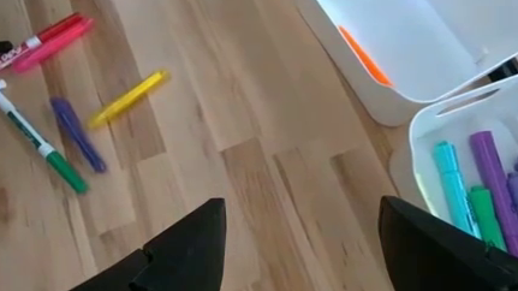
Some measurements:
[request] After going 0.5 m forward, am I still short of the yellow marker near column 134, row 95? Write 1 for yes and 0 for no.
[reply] 0
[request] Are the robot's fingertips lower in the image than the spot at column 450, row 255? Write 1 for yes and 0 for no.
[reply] 0.
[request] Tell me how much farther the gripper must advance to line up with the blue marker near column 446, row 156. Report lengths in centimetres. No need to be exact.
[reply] Around 22 cm.
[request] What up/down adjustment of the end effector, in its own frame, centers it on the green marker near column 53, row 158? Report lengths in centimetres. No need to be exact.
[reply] 8 cm down.
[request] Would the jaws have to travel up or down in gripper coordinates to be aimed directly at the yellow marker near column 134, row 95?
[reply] Down.
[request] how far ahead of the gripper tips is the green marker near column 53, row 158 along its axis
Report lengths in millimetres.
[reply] Around 223 mm.
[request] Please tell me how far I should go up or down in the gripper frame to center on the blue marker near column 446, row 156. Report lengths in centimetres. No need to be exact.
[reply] 7 cm down.
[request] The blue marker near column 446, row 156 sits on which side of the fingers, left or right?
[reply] Right.
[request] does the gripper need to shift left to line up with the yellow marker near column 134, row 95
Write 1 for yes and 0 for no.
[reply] 1
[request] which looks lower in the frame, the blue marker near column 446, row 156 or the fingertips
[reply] The fingertips.
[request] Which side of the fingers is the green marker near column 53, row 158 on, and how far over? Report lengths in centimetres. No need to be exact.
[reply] 20 cm to the left.
